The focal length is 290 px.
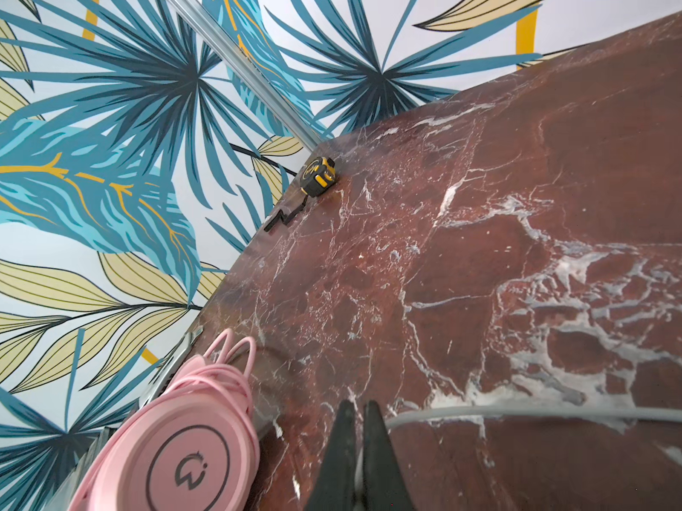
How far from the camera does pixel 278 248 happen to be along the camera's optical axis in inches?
19.36

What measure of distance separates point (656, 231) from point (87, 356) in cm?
80.6

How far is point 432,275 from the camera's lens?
0.736ft

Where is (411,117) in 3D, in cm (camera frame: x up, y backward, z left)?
(18.7, -40.8, -10.3)

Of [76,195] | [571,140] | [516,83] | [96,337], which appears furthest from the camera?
[96,337]

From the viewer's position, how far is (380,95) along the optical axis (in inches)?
18.86

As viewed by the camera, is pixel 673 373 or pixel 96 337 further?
pixel 96 337

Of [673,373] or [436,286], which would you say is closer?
[673,373]

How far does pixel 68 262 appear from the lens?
549 millimetres

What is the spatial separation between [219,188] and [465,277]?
602mm

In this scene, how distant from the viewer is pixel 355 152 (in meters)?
0.49

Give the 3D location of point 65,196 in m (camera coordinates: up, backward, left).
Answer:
(0.098, -0.534, 0.484)

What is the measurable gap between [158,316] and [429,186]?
613mm

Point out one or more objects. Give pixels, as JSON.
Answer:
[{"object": "white cable", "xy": [530, 413]}]

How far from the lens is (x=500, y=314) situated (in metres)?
0.17

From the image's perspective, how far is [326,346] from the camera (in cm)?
26.9

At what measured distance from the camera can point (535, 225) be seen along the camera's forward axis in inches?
7.26

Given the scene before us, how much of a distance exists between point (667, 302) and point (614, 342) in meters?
0.03
